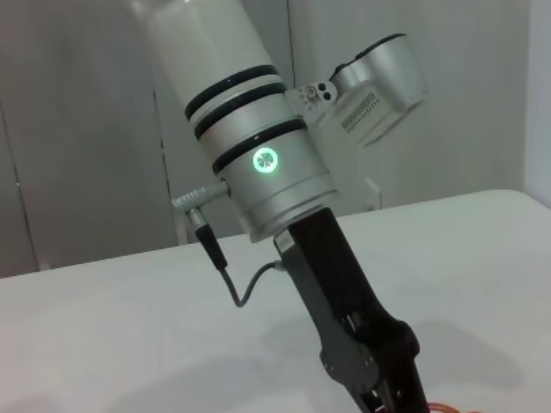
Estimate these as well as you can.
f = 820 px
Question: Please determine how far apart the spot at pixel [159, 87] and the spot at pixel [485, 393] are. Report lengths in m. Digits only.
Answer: 1.47

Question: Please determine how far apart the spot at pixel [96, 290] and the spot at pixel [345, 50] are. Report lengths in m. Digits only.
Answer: 1.07

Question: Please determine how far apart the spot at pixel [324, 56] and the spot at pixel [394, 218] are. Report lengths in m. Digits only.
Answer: 1.04

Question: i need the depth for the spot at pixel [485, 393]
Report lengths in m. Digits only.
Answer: 0.57

